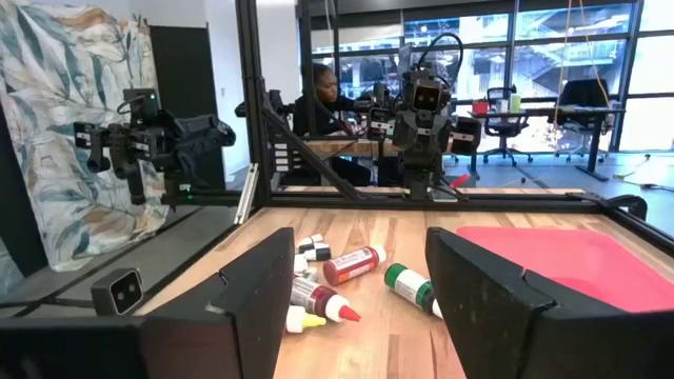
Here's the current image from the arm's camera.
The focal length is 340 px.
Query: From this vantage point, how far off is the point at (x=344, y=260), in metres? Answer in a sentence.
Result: The camera sees the point at (x=344, y=260) at a depth of 0.47 metres.
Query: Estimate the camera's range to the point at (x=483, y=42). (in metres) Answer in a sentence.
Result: The distance from the camera to the point at (x=483, y=42) is 4.09 metres.
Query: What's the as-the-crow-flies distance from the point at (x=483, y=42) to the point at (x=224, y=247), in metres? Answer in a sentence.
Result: The 3D distance between the point at (x=483, y=42) and the point at (x=224, y=247) comes to 4.42 metres.
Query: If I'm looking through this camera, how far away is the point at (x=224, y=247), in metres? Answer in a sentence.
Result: The camera is separated from the point at (x=224, y=247) by 0.61 metres.
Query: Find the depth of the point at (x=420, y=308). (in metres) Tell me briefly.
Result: The depth of the point at (x=420, y=308) is 0.41 metres.
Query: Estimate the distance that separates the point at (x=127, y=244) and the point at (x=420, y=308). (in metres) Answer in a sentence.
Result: Going straight from the point at (x=127, y=244) to the point at (x=420, y=308) covers 2.96 metres.
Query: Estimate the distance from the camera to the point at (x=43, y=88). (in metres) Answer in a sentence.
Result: From where the picture was taken, the point at (x=43, y=88) is about 2.20 metres away.
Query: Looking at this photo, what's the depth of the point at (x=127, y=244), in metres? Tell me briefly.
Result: The scene depth at the point at (x=127, y=244) is 2.76 metres.
